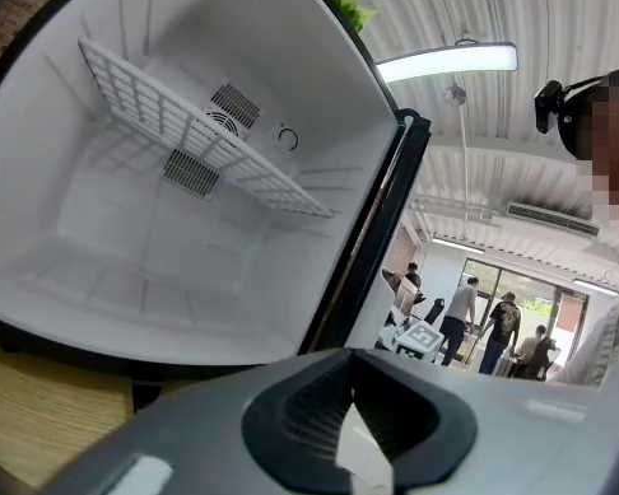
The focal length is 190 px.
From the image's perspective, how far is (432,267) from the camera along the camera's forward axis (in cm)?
410.5

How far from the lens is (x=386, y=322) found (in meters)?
0.379

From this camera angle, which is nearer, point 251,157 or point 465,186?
point 251,157

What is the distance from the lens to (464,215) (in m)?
3.008

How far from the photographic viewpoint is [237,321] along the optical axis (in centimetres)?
29.3

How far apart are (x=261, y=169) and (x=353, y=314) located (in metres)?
0.218

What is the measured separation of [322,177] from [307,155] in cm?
9.3

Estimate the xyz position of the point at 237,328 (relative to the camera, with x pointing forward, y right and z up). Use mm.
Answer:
(273, -109, -118)

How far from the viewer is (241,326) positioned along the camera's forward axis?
0.930 feet

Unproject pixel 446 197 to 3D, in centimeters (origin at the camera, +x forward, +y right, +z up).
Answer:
(316.9, 263.4, 101.9)

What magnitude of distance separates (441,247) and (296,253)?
498.1cm

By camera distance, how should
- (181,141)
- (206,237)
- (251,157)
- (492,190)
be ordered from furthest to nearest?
1. (492,190)
2. (206,237)
3. (181,141)
4. (251,157)

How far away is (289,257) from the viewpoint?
12.81 inches

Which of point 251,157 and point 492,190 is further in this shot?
point 492,190

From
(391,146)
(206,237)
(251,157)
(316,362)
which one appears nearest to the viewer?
(316,362)

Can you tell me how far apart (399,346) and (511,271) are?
5.353 metres

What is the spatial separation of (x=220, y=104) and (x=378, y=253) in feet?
1.186

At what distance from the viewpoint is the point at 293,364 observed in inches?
3.39

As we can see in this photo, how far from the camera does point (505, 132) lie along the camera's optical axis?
52.19 inches

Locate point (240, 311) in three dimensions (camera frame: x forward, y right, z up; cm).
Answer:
(32.9, -12.3, -10.9)

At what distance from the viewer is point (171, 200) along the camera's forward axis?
29.3cm

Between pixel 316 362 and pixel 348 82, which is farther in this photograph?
pixel 348 82

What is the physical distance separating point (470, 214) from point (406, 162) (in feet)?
12.463
